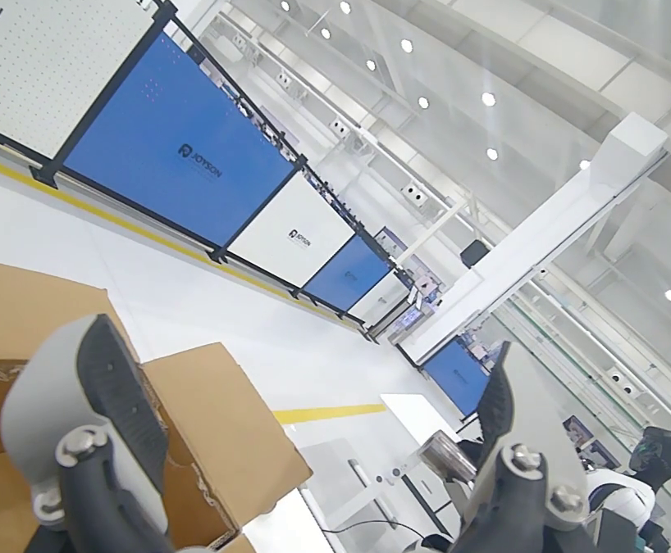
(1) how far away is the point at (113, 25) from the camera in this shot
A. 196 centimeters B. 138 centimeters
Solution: A. 196 centimeters
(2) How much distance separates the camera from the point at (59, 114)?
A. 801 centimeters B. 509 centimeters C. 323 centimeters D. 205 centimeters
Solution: D. 205 centimeters
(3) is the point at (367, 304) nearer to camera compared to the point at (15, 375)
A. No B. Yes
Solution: A. No
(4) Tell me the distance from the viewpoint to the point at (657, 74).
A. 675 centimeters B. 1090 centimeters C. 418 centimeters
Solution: A. 675 centimeters
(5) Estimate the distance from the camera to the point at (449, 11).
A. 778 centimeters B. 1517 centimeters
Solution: A. 778 centimeters
